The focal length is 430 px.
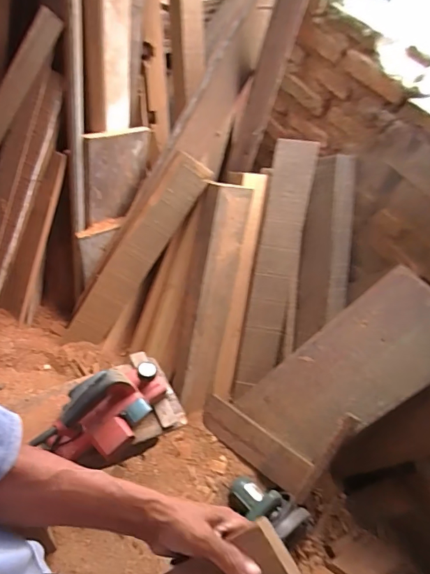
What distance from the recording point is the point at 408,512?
1.360 metres

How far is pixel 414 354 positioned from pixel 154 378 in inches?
27.48

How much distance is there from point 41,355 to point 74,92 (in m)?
0.753

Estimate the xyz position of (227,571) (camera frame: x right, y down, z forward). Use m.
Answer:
(0.008, 0.273, 0.388)

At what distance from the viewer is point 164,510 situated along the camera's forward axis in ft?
1.387

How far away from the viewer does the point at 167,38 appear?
1.371 meters

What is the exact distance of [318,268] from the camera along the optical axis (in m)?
1.349

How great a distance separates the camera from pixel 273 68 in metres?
1.214

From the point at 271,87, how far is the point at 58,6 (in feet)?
1.871

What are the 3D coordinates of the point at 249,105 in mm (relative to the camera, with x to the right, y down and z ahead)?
(72, -494, 1317)

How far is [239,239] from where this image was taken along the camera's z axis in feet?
4.235

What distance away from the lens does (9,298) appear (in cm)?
121.3

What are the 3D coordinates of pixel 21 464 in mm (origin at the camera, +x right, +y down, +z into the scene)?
(-210, 193, 413)

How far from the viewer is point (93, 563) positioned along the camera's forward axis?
3.631 feet

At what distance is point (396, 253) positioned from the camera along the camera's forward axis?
1320 mm

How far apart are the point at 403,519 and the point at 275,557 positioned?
3.891 feet

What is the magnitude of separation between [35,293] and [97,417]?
703 mm

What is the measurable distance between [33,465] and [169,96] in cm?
136.2
